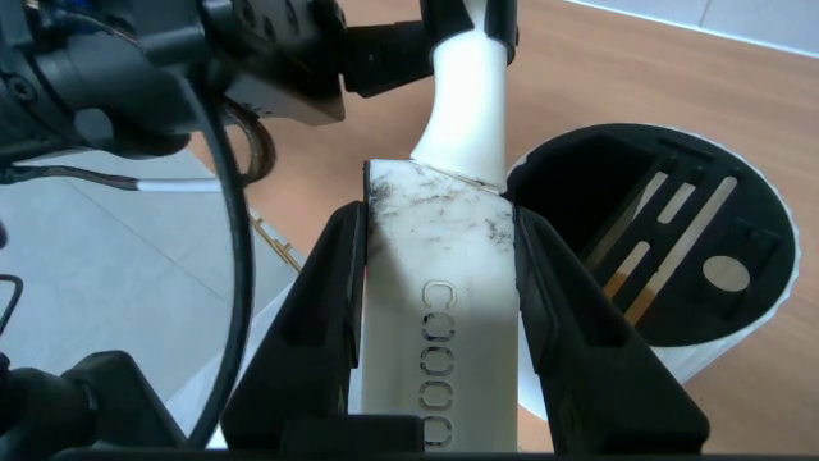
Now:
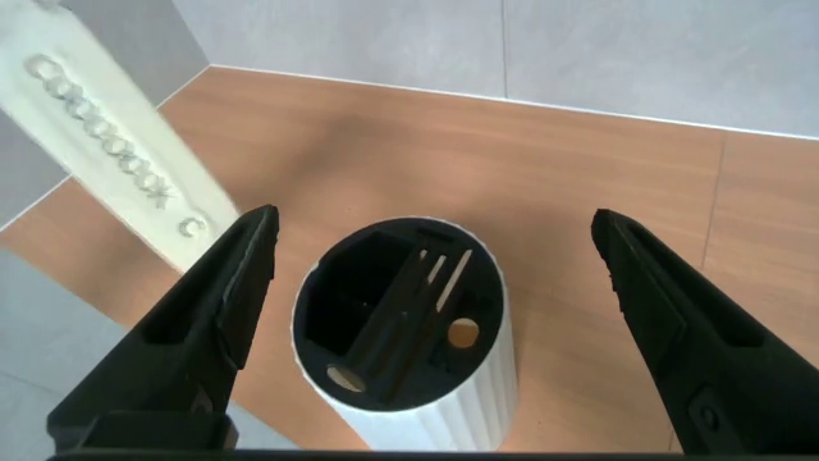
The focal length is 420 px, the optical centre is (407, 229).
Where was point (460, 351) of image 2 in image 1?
[726, 295]
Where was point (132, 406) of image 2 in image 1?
on the gripper
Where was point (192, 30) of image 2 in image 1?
out of view
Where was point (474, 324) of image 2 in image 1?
[743, 268]
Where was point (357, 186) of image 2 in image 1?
hidden
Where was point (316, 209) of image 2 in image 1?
hidden
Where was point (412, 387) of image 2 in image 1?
[657, 324]
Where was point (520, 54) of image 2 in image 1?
out of view
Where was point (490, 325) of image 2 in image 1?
[772, 273]
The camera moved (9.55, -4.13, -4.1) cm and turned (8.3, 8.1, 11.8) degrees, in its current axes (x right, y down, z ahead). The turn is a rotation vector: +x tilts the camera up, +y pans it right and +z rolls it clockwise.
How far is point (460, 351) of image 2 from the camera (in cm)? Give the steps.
In image 1: (726, 295)
Lens distortion: small
Without the rotation = (726, 295) rotated by (-8.3, -8.1, -11.8) degrees = (659, 293)
Parallax in x = 659 − 460 = 199 px
Pixels from centre = 659 − 407 = 252 px
Depth = (focal length × move right − pixels from centre × move ahead) ÷ parallax = (420 × 9.55 − 252 × (-4.1)) ÷ 199 = (4011 − (-1033.2)) ÷ 199 = 5044.2 ÷ 199 = 25.3 cm
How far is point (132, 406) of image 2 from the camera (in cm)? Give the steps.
In image 1: it moves with the camera, so can't triangulate
Depth ≈ 6.6 cm
